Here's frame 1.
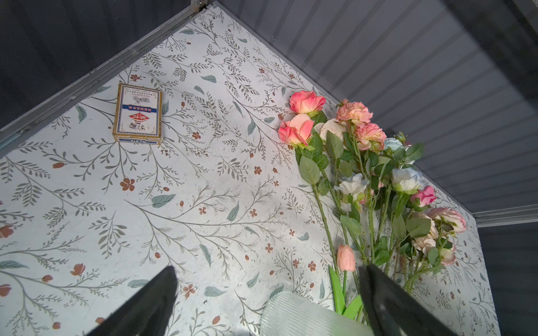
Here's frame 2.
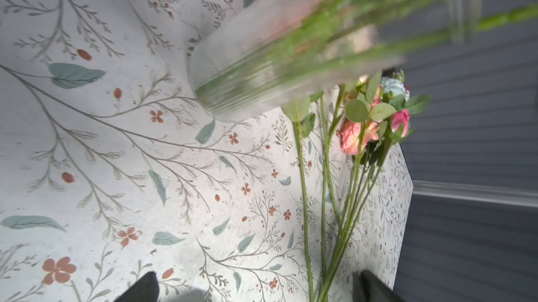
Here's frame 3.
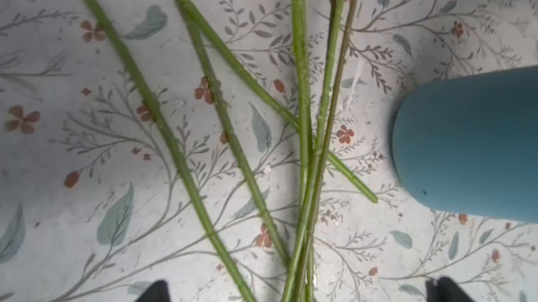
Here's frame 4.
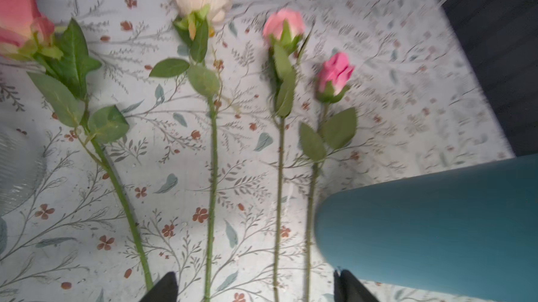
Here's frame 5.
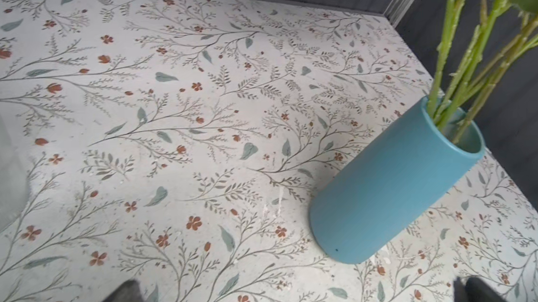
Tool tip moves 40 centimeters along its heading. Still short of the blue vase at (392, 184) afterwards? Nope.
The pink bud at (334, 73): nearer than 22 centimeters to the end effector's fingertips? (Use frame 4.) Nope.
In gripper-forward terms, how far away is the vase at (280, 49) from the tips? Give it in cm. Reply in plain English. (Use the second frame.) The fingertips would draw level with the vase at (280, 49) after a forward move of 9.3 centimeters.
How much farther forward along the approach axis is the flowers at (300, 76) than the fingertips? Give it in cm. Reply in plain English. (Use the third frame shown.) In the gripper's forward direction, the gap from the tips to the flowers at (300, 76) measures 13.8 centimeters.
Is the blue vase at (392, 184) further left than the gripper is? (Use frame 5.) Nope.
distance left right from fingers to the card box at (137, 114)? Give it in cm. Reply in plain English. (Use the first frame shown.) With respect to the gripper tips, the lateral displacement of the card box at (137, 114) is 20.0 centimeters to the left.
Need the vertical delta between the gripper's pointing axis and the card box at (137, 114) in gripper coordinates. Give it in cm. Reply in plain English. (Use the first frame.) Seen from the wrist camera, the card box at (137, 114) sits off the gripper axis vertically, at 2.8 centimeters up.
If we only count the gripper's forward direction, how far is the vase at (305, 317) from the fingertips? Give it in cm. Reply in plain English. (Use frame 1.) For the fingertips to be even with the vase at (305, 317), the arm must advance 6.9 centimeters.
